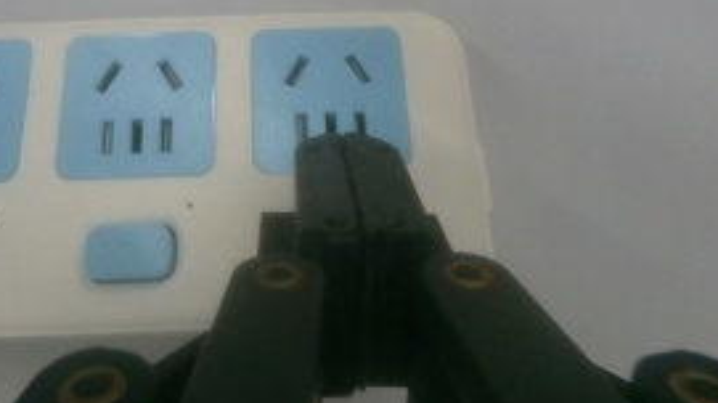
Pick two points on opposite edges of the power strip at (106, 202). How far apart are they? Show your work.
Actual size ≈ 6.9 cm
Endpoints: (100, 21), (111, 331)
Apparent size = √((111 - 100)² + (331 - 21)²) = 310 px
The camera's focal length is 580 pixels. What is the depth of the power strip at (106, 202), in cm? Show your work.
Distance = focal length · actual size / apparent size = 580 · 6.9 / 310 = 12.9 cm
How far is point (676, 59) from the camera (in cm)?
16.6
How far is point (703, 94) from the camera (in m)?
0.162
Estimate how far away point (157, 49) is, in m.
0.132
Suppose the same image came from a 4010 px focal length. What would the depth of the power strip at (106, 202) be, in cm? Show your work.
Distance = focal length · actual size / apparent size = 4010 · 6.9 / 310 = 89.3 cm
